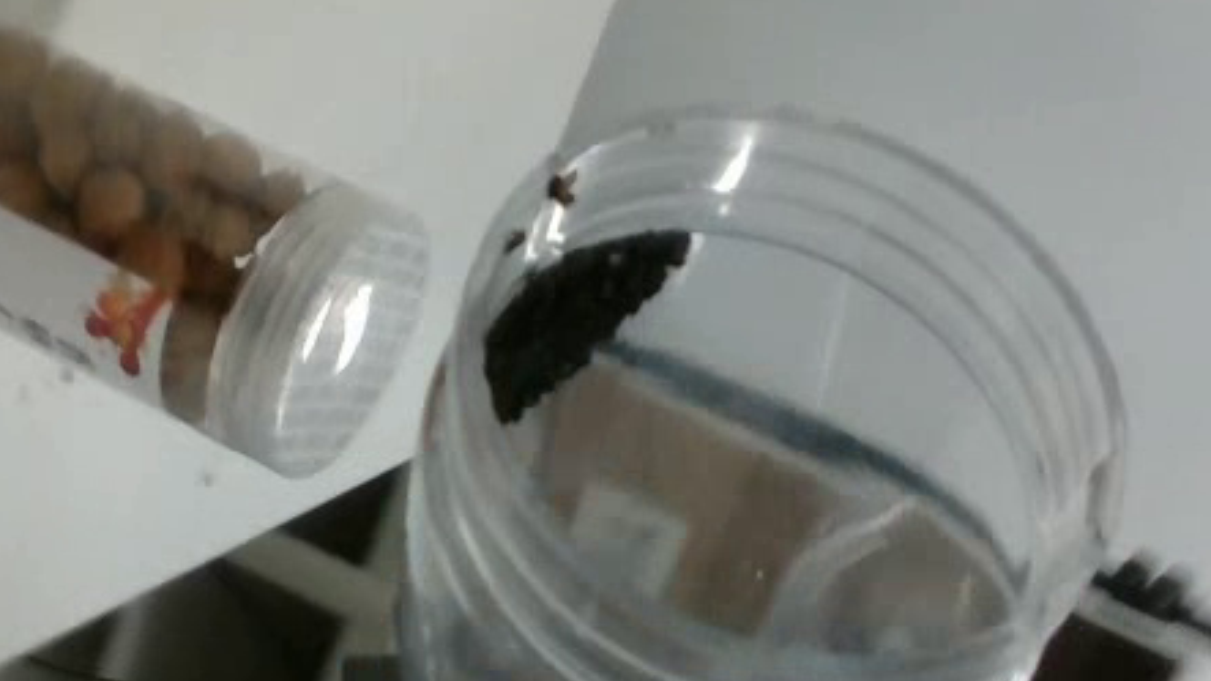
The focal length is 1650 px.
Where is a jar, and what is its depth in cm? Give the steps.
Pixel: (176, 258)
Edges: (71, 363), (190, 114)
Span in pixels = sqrt((190 - 71)^2 + (363 - 114)^2) = 276 px
Actual span: about 6.0 cm
Depth = focal length * actual span / span in pixels = 1650 * 6.0 / 276 = 35.9 cm
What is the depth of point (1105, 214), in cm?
99.7
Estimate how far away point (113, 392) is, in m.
0.534
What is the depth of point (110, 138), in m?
0.354
